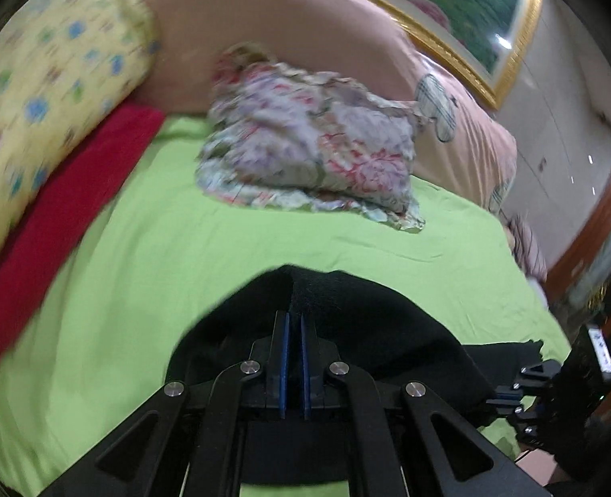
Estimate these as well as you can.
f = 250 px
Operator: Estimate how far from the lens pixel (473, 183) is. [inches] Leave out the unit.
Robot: 27.2
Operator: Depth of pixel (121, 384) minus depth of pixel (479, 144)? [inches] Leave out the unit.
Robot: -19.3
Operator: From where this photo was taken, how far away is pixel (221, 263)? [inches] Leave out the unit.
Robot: 10.3
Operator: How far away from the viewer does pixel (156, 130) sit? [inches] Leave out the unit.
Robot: 13.0
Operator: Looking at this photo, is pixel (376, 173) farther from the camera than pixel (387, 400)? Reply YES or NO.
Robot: YES.
